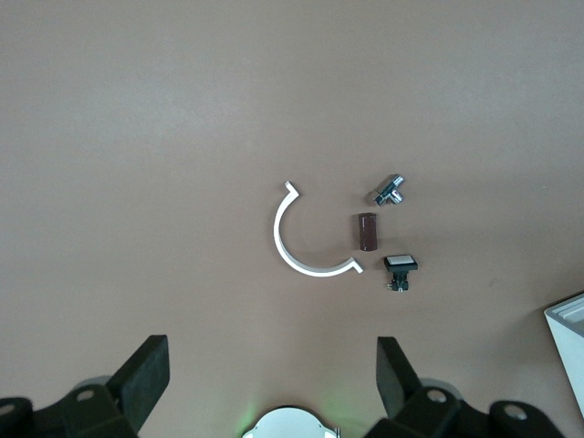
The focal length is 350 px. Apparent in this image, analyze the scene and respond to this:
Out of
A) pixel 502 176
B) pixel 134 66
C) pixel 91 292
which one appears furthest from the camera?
pixel 91 292

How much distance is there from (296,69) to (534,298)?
589 mm

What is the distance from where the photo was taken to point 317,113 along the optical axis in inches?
22.57

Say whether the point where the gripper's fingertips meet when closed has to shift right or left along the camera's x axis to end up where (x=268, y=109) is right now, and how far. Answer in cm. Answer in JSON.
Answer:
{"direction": "left", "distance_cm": 3.2}

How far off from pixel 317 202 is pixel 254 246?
0.135 meters

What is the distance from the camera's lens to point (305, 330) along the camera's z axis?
2.163ft

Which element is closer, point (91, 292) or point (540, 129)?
point (540, 129)

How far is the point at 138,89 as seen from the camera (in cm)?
56.6

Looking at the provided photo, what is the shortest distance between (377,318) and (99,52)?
64.9 centimetres

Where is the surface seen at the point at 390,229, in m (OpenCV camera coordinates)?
(0.166, 0.011, 0.616)

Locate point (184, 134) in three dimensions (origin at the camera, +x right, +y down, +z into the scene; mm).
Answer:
(-181, -146, 581)

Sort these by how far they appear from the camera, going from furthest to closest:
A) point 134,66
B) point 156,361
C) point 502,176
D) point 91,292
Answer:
point 91,292 > point 502,176 > point 134,66 > point 156,361

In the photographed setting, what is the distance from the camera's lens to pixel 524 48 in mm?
551

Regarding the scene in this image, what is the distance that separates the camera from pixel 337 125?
578mm

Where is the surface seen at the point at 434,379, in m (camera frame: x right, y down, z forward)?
(0.272, 0.304, 0.682)

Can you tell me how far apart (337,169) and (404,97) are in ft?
0.515

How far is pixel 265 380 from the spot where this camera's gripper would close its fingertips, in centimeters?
57.6

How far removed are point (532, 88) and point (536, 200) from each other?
0.184 meters

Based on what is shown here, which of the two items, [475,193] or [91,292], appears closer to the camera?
[475,193]

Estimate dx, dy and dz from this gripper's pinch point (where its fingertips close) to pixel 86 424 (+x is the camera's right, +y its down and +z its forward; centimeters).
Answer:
(-4.3, -1.1, -7.5)

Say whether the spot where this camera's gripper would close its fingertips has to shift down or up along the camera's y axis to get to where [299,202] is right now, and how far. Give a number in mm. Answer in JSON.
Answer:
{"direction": "up", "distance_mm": 98}

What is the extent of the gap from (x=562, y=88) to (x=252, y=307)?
2.082ft

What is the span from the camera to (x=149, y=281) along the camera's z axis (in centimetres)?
63.9

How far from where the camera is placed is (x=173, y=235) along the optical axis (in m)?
0.620

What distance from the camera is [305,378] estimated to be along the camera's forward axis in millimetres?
682

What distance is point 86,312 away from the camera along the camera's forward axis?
0.654 meters
